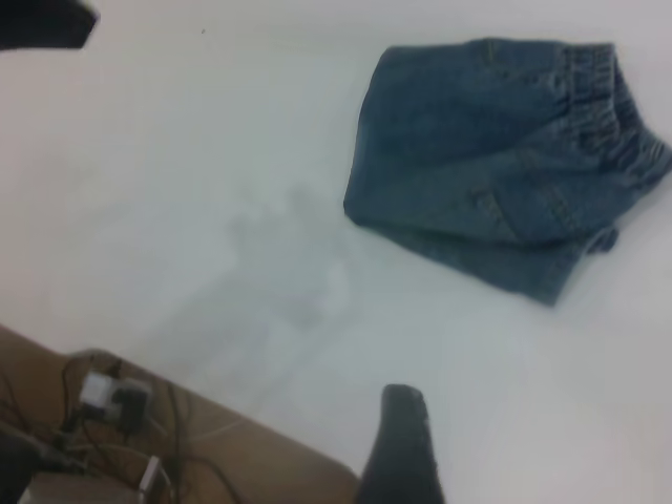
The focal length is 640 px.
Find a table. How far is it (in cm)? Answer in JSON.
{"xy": [210, 158], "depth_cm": 78.2}
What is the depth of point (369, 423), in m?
0.603
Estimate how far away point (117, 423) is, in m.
0.667
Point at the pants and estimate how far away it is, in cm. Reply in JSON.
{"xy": [492, 179], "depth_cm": 63.1}
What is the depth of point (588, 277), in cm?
58.6
